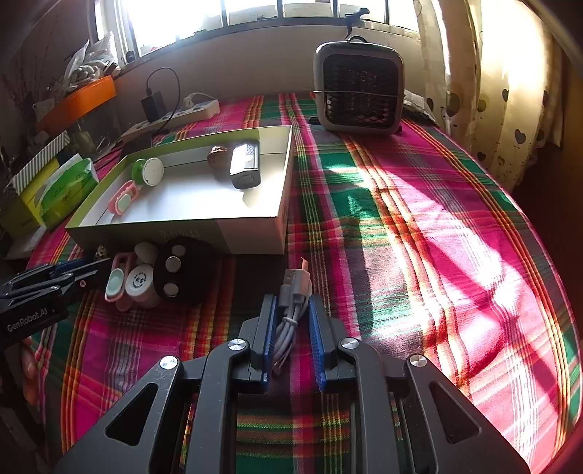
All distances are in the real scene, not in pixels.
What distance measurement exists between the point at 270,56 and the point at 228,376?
0.627 meters

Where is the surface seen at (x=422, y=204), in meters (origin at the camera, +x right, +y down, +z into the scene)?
(0.122, -0.038, 0.179)

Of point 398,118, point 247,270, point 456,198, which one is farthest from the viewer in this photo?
point 398,118

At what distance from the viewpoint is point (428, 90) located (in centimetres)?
35.4

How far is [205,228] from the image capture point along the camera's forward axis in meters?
0.135

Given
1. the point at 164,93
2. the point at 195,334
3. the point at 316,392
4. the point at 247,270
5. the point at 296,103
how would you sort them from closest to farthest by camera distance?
the point at 316,392 < the point at 195,334 < the point at 247,270 < the point at 296,103 < the point at 164,93

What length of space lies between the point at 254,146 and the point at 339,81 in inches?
5.47

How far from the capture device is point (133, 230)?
0.142 meters

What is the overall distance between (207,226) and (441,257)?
0.167m

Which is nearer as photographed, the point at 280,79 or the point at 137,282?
the point at 137,282

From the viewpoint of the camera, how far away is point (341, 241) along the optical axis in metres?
0.158

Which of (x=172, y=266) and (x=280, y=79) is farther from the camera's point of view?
(x=280, y=79)

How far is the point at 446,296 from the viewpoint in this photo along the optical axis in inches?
4.75

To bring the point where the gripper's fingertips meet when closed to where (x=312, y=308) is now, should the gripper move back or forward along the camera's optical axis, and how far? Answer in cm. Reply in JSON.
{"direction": "back", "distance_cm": 2.5}

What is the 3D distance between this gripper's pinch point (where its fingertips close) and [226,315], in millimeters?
41

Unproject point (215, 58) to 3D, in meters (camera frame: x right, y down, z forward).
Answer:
(-0.192, -0.482, 0.406)

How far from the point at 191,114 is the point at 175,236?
0.375 metres

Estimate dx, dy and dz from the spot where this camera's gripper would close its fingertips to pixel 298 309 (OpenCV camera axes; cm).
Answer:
(0.3, -0.2, -1.1)

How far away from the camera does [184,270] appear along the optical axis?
0.127 m

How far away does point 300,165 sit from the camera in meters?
0.227

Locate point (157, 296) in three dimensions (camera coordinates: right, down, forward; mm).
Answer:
(-91, 36, 132)

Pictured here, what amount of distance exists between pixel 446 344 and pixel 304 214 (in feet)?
0.462

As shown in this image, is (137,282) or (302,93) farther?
(302,93)

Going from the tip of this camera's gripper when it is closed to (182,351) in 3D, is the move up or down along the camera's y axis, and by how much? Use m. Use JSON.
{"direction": "down", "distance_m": 0.028}

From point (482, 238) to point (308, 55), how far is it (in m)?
0.556

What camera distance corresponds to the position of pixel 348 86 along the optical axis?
0.221 meters

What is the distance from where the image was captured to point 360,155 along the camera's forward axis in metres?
0.235
